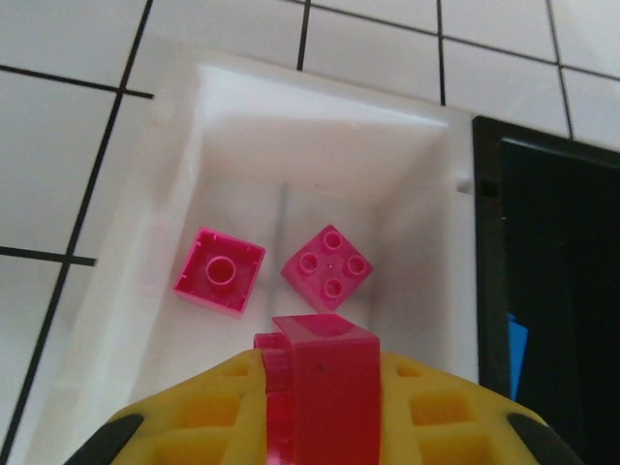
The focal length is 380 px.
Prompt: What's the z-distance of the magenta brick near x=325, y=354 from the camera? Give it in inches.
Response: 2.9 inches

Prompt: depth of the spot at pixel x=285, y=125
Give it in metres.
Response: 0.160 metres

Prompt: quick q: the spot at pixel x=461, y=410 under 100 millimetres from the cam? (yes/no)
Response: yes

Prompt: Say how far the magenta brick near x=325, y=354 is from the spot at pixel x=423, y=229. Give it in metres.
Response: 0.105 metres

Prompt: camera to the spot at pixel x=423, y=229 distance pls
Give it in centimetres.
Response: 16.4 centimetres

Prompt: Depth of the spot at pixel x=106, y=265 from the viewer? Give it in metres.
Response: 0.113 metres

